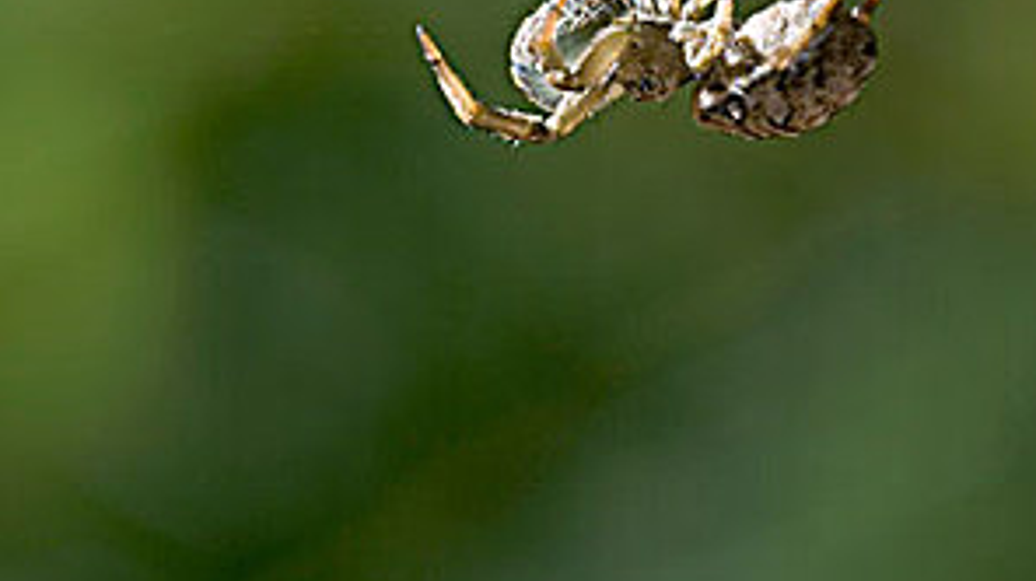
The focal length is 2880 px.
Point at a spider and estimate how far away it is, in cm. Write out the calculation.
Pixel: (670, 29)
Opposite edges: (418, 26), (873, 47)
Apparent size = √((873 − 418)² + (47 − 26)²) = 455 px
Physical size ≈ 1.2 cm
Distance = focal length × physical size / apparent size = 2880 × 1.2 / 455 = 7.6 cm
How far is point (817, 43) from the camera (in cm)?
7.4
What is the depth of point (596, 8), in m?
0.077
